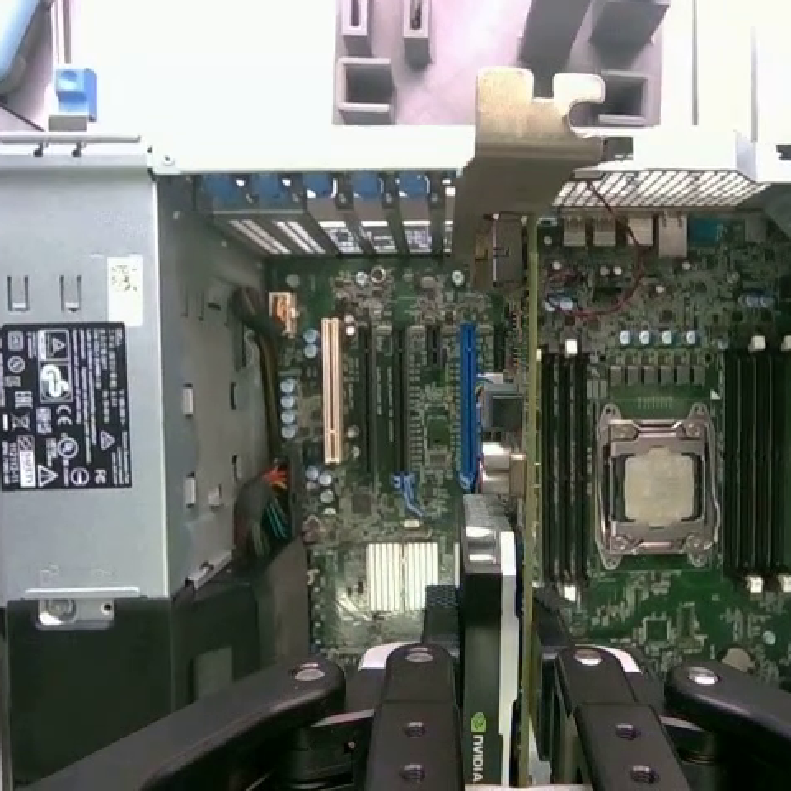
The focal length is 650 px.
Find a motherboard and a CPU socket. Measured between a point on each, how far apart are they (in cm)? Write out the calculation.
Motherboard: pixel (666, 552), depth ≈ 40.1 cm
CPU socket: pixel (655, 462), depth ≈ 39.6 cm
Gap in the image plane ≈ 5.7 cm
Depth gap = 40.1 − 39.6 = 0.5 cm
Total distance = √(gap in the image plane² + depth gap²) = √(5.7² + 0.5²) = 5.7 cm
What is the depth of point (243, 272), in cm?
35.3
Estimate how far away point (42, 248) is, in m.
0.246
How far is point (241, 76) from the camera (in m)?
0.410
